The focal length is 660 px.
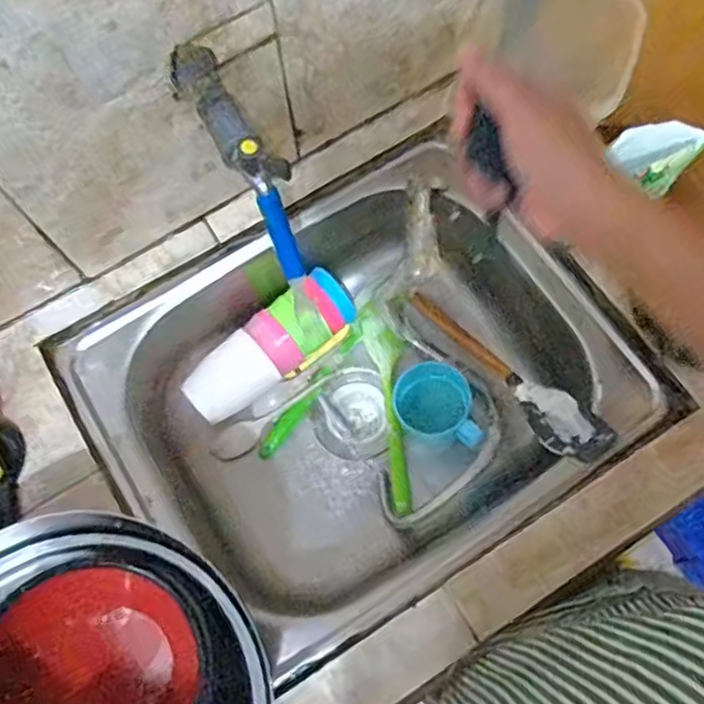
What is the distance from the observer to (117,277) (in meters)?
0.672

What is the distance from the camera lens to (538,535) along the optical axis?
0.574 metres

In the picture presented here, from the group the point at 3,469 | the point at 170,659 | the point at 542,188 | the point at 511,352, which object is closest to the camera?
the point at 542,188

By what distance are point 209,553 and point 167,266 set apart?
0.301m

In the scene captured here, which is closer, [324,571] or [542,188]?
[542,188]

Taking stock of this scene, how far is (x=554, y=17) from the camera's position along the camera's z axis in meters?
0.679

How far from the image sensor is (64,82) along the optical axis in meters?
0.467

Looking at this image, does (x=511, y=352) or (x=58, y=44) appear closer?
(x=58, y=44)

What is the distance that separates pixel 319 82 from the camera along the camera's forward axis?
0.626 metres

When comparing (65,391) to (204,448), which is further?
(204,448)

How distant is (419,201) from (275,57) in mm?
202

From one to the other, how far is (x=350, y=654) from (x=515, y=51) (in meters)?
0.633

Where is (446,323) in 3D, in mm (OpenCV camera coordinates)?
(107, -33, 754)

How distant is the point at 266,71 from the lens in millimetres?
571

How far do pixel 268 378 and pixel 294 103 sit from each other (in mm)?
308

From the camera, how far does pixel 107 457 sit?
2.066 ft

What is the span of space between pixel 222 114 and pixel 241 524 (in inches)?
16.82

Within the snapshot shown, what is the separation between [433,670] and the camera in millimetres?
549

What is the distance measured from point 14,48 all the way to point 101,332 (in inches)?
12.05

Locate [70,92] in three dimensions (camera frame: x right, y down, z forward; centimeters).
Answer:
(-20.1, -18.6, 47.6)

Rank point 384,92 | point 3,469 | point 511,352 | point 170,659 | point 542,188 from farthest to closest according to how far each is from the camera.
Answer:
1. point 511,352
2. point 384,92
3. point 3,469
4. point 170,659
5. point 542,188

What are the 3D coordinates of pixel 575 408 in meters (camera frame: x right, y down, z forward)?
(0.216, 0.054, 0.646)

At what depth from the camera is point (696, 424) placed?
587 millimetres
